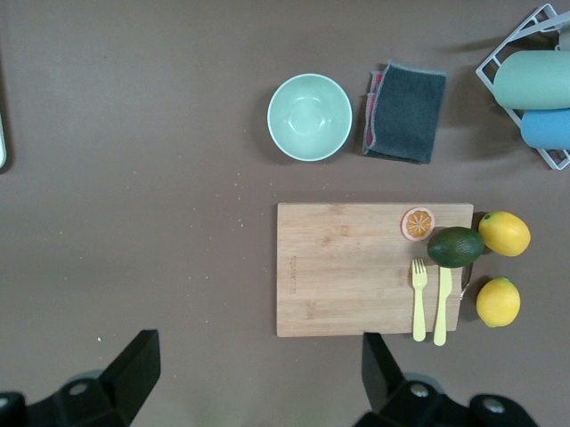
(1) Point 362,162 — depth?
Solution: 55.9 centimeters
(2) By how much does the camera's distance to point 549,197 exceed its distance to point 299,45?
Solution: 8.6 centimeters
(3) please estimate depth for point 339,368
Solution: 64.0 centimeters
